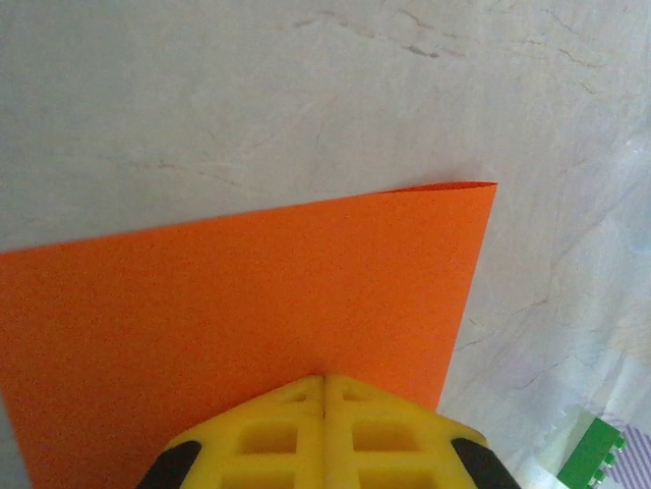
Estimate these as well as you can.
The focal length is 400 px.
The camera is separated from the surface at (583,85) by 11.3 cm.
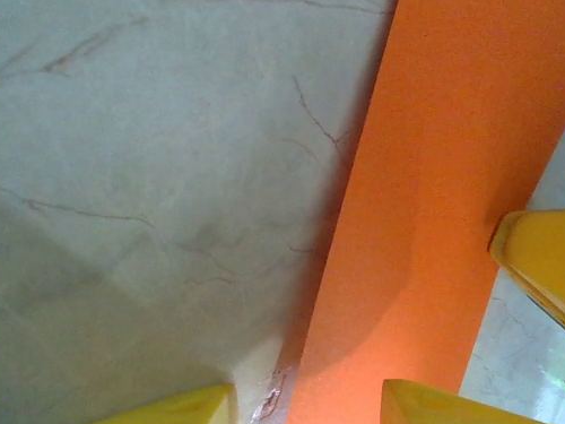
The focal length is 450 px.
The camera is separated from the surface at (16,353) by 6.2 cm.
